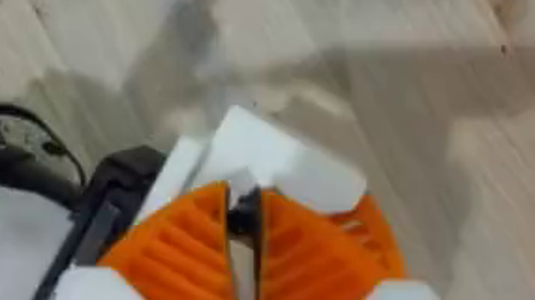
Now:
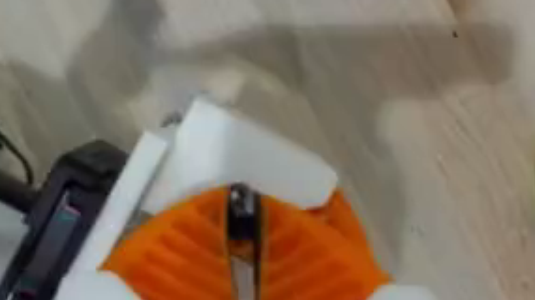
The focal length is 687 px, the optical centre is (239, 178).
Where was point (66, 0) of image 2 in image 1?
[126, 17]
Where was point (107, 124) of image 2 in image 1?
[162, 135]
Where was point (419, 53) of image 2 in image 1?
[467, 68]
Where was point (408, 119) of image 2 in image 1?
[455, 135]
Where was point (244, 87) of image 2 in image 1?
[291, 99]
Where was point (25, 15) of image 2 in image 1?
[87, 31]
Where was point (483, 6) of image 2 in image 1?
[532, 21]
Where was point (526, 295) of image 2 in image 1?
out of view
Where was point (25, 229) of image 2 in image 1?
[70, 225]
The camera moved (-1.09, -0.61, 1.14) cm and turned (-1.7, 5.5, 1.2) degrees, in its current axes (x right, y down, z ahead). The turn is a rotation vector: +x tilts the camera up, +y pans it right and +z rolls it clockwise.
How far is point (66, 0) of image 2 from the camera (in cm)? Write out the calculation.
Same point in image 1: (126, 17)
Lens distortion: small
With the camera's turn undone = (126, 17) rotated by (1.7, -5.5, -1.2) degrees = (52, -5)
Disparity in x = 52 − 66 = -14 px
Pixels from centre = 52 − 239 = -187 px
Depth = (focal length × move right − pixels from centre × move ahead) ÷ disparity = (687 × (-1.09) − (-187) × 1.14) ÷ (-14) = (-748.83 − (-213.18)) ÷ (-14) = -535.65 ÷ (-14) = 38.3 cm
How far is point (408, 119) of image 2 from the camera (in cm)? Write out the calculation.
Same point in image 1: (455, 135)
Lens distortion: small
With the camera's turn undone = (455, 135) rotated by (1.7, -5.5, -1.2) degrees = (384, 112)
Disparity in x = 384 − 408 = -24 px
Pixels from centre = 384 − 239 = 145 px
Depth = (focal length × move right − pixels from centre × move ahead) ÷ disparity = (687 × (-1.09) − 145 × 1.14) ÷ (-24) = (-748.83 − 165.3) ÷ (-24) = -914.13 ÷ (-24) = 38.1 cm
